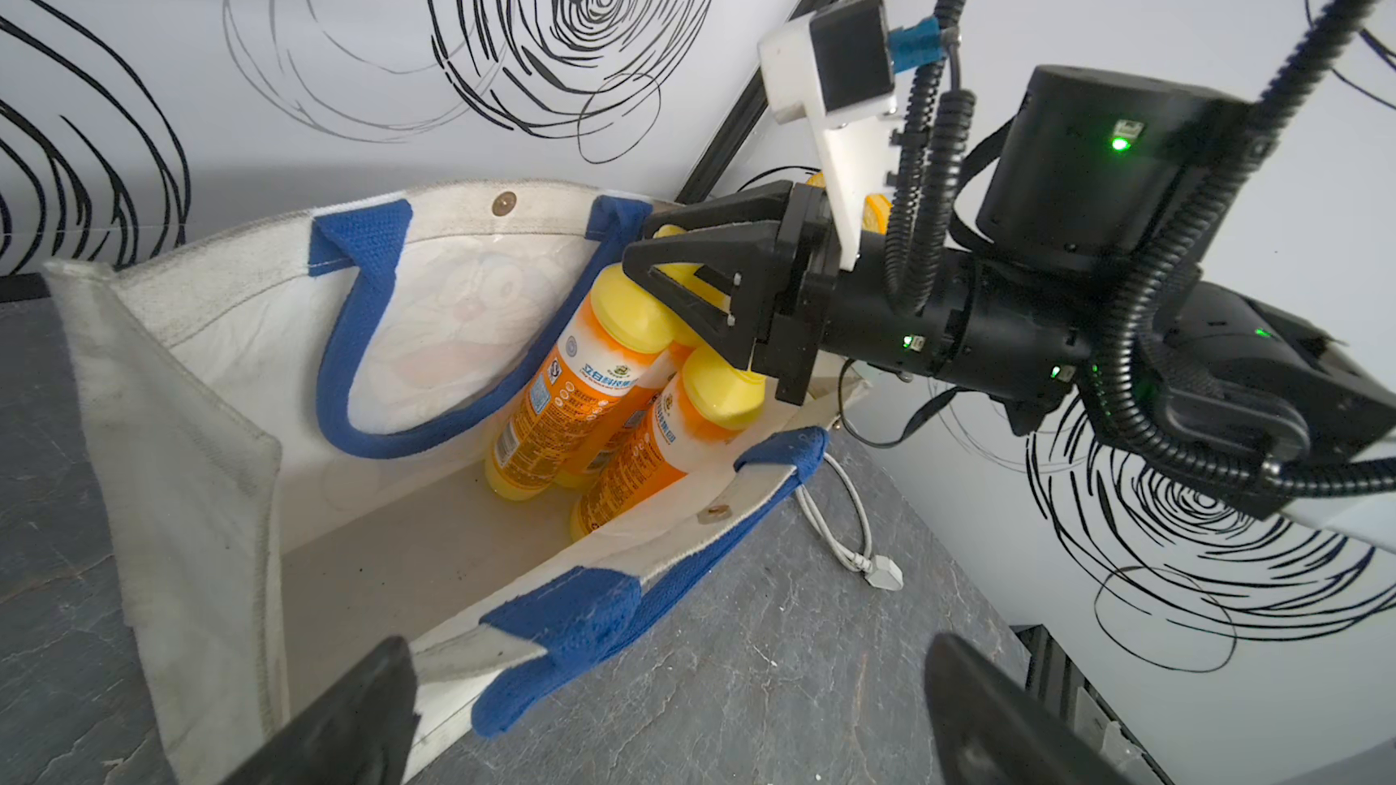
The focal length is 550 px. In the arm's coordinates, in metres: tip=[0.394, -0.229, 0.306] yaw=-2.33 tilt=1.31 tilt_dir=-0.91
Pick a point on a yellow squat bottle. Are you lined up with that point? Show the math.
Yellow squat bottle: at (617, 337)
Going straight down, the gripper lands: below the picture
Gap right in the picture ≈ 0.025 m
Gap up in the picture ≈ 0.180 m
Picture right, in the arm's axes = (cos(yaw), sin(yaw)) = (cos(-2.33), sin(-2.33)) = (-0.688, -0.725)
Picture up, in the arm's axes = (-sin(yaw), cos(yaw)) = (0.725, -0.688)
Move = gap right × picture right + gap up × picture up = 0.025 × (-0.688, -0.725) + 0.180 × (0.725, -0.688) = (0.113, -0.142) m
New position = tip + move = (0.394, -0.229) + (0.113, -0.142) = (0.507, -0.371) m
Distance to move = √(0.113² + (-0.142)²) = 0.181 m
Lined up (within 0.02 m)? 0.181 ≥ 0.02, so no
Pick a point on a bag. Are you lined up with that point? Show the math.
Bag: at (303, 368)
Going straight down, the gripper lands: below the picture
Gap right in the picture ≈ -0.102 m
Gap up in the picture ≈ 0.131 m
Picture right, in the arm's axes = (cos(yaw), sin(yaw)) = (cos(-2.33), sin(-2.33)) = (-0.688, -0.725)
Picture up, in the arm's axes = (-sin(yaw), cos(yaw)) = (0.725, -0.688)
Move = gap right × picture right + gap up × picture up = -0.102 × (-0.688, -0.725) + 0.131 × (0.725, -0.688) = (0.165, -0.016) m
New position = tip + move = (0.394, -0.229) + (0.165, -0.016) = (0.559, -0.245) m
Distance to move = √(0.165² + (-0.016)²) = 0.166 m
Lined up (within 0.02 m)? 0.166 ≥ 0.02, so no
